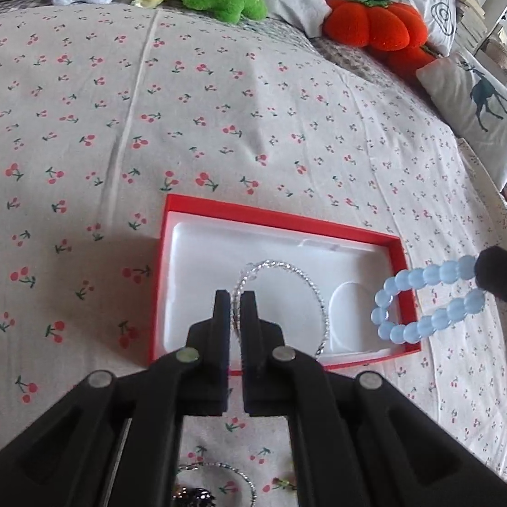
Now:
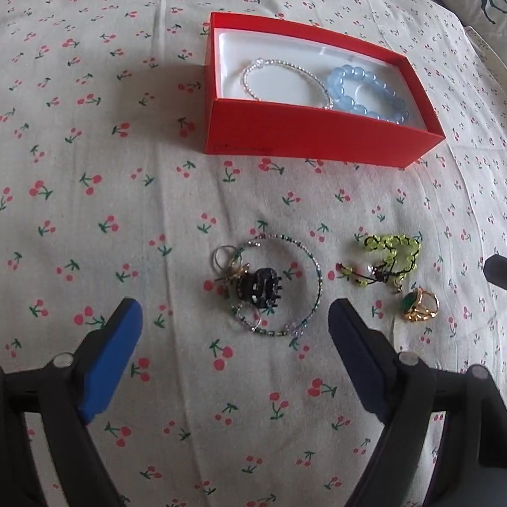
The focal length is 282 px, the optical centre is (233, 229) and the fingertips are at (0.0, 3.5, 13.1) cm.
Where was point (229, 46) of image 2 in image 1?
[184, 242]
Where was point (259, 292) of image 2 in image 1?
out of view
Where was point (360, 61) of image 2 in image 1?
[344, 250]
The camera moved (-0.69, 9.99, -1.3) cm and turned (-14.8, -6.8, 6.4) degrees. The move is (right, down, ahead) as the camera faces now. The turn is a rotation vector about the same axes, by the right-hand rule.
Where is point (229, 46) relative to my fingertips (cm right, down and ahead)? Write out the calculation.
Match in image 1: (184, 242)
Lens distortion: too large to triangulate
Estimated depth ~ 17.0 cm
Right of the camera ~ -0.3 cm
Down from the camera ~ -13.0 cm
Offset = (right, down, depth) - fingertips = (-0.3, -13.0, 17.0) - (0.0, 3.5, 13.1) = (-0.3, -16.5, 3.9) cm
Between the fingers? no
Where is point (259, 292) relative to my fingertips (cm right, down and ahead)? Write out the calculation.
Match in image 1: out of view, so can't triangulate
Estimated depth ~ 15.2 cm
Right of the camera = (x - centre x) * depth / focal length = (259 - 233) * 15.2 / 282 = 1.4 cm
Down from the camera = (y - centre y) * depth / focal length = (292 - 229) * 15.2 / 282 = 3.4 cm
Offset = (right, down, depth) - fingertips = (1.4, 3.4, 15.2) - (0.0, 3.5, 13.1) = (1.4, -0.1, 2.1) cm
Between the fingers? no
